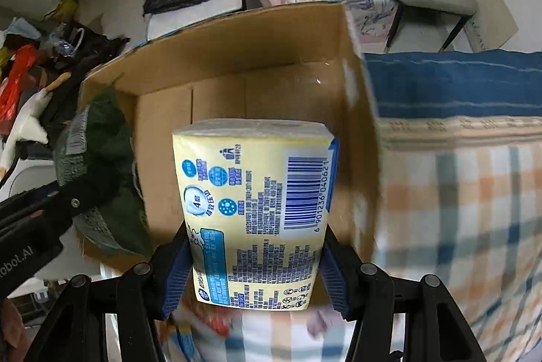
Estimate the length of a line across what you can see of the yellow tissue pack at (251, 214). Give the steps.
Real span ≈ 5.7 cm
Opposite edges: (182, 212), (327, 217)
Span in the image = √((327 - 182)² + (217 - 212)²) = 145 px
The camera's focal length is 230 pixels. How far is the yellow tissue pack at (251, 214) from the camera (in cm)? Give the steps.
Distance from the camera = focal length × real span / span in the image = 230 × 5.7 / 145 = 9.0 cm
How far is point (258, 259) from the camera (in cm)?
9.2
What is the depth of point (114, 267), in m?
0.217
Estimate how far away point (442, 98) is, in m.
0.213
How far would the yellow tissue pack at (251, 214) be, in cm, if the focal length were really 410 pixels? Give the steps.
Distance from the camera = focal length × real span / span in the image = 410 × 5.7 / 145 = 16.1 cm
